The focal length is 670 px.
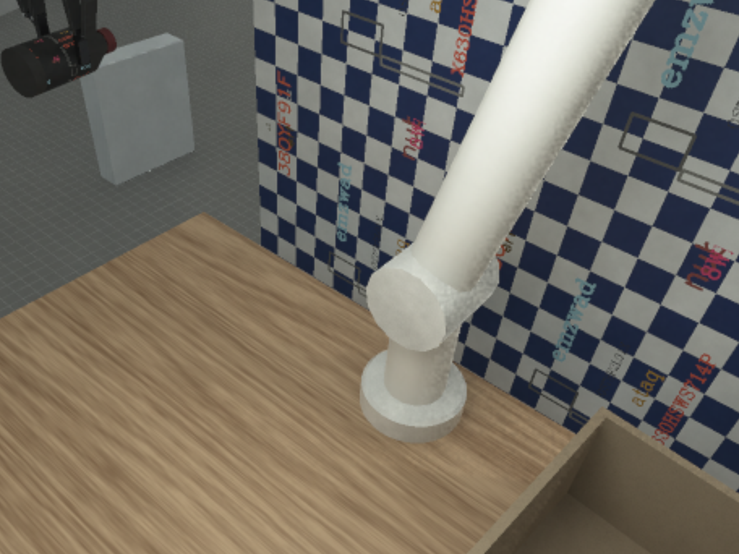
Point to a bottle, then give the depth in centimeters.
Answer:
[52, 60], 77.2 centimeters

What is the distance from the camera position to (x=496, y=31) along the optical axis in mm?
688

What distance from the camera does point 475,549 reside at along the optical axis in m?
0.462

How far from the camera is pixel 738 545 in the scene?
1.739 feet

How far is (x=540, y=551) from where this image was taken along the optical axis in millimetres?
591

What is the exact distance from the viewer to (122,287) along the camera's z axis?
82.1 cm

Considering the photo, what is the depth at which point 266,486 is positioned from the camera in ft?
2.038

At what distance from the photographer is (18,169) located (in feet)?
7.317

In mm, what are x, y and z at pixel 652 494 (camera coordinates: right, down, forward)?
(242, 187, 569)

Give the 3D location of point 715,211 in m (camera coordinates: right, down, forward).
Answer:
(0.320, -0.060, 0.634)

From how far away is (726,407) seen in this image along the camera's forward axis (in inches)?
28.28

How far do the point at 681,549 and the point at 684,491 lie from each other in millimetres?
68
